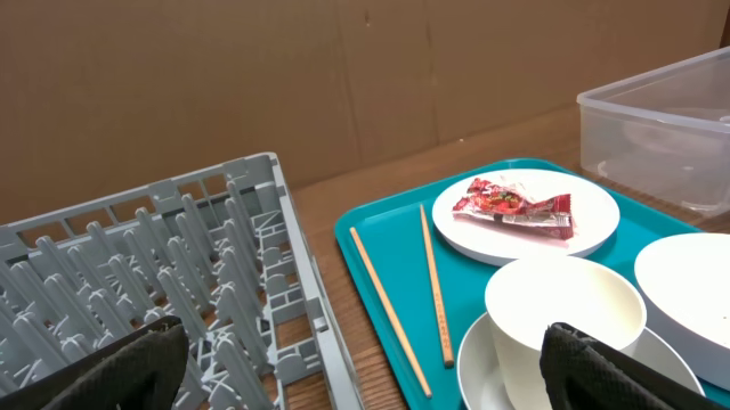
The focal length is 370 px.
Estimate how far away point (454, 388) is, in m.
0.258
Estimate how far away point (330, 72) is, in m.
0.557
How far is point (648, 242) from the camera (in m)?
0.349
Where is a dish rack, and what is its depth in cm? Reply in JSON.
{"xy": [207, 252], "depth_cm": 45.1}
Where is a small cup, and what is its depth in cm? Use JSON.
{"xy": [549, 289], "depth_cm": 21.6}
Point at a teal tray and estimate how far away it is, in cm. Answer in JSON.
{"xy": [386, 220], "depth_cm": 47.2}
